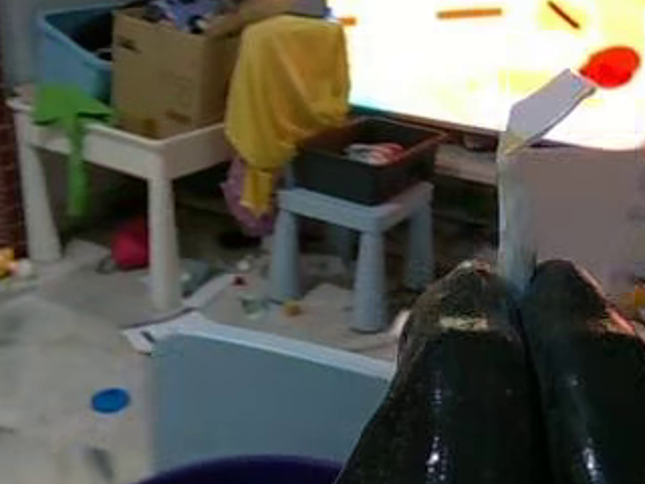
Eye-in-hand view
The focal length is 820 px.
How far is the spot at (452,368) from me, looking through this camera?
0.068 metres
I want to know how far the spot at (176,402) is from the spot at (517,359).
0.571 metres
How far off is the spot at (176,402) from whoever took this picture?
0.618 metres
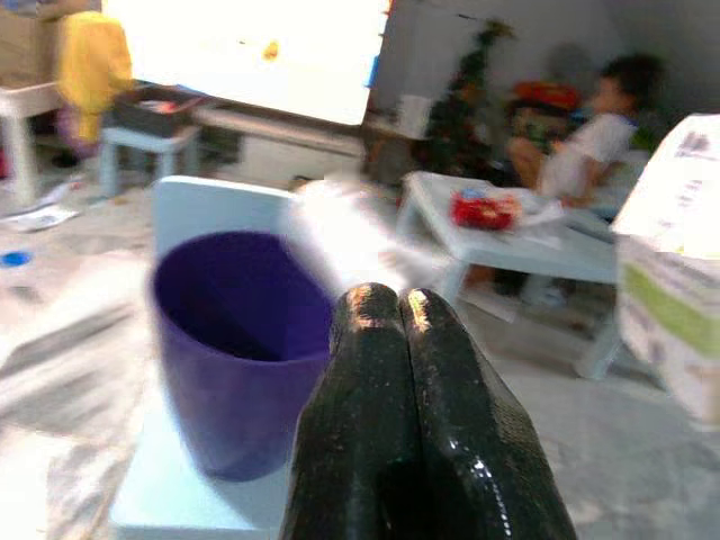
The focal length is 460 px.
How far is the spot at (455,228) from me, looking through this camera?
1.200 metres
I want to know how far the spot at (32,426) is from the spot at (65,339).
0.259 metres
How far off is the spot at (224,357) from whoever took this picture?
0.424 metres
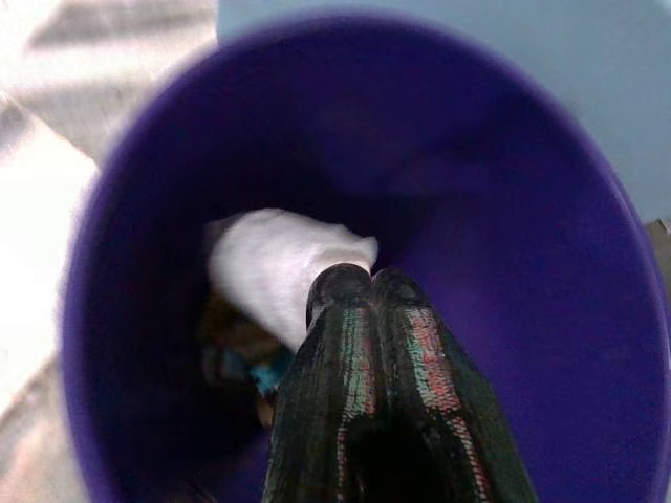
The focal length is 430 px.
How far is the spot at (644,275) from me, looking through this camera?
0.224 metres
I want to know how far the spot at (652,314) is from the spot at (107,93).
0.785 metres
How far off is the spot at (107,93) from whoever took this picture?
0.703 metres
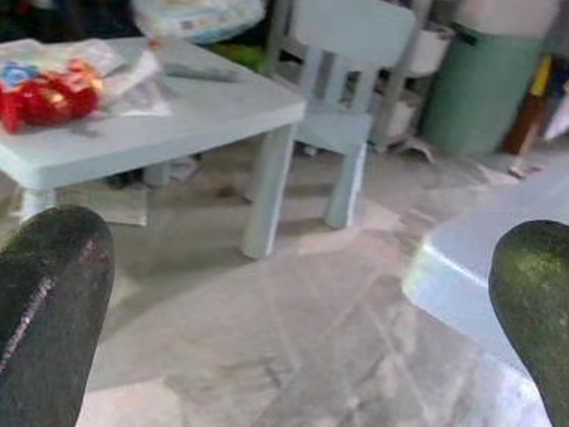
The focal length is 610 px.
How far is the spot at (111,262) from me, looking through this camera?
0.111 metres
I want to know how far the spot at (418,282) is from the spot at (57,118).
0.779 metres
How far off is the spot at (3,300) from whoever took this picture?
0.067 metres
